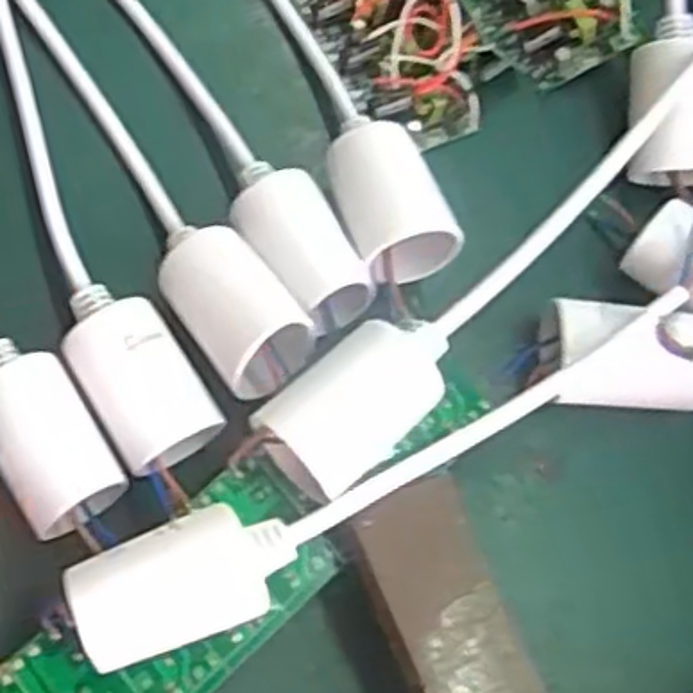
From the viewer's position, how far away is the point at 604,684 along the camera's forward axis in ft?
0.961

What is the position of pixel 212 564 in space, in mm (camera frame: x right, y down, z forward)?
(-33, 52, 243)

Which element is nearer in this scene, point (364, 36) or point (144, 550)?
point (144, 550)

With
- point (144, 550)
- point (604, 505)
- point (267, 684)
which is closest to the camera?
point (144, 550)

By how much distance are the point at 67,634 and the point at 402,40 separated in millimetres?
205

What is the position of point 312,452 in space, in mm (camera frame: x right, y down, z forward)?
(-9, 26, 254)

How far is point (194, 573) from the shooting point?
241 mm

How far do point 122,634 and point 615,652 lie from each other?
0.140 m

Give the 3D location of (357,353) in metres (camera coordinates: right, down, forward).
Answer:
(0.002, 0.002, 0.262)

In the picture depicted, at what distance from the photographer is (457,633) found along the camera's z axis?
26.1 cm

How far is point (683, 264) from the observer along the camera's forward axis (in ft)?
1.000

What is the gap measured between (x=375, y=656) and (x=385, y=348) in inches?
3.23

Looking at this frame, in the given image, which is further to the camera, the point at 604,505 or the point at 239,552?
the point at 604,505

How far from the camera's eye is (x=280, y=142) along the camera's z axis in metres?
0.322

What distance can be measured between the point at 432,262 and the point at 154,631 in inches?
5.15

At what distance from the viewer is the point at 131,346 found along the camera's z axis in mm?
262

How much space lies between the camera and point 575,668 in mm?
293

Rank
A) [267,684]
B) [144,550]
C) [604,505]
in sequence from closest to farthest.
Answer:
[144,550], [267,684], [604,505]

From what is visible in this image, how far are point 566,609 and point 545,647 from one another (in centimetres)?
1.3

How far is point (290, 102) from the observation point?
0.327 m

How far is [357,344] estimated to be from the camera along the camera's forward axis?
26.5cm

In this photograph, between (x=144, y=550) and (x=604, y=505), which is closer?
(x=144, y=550)
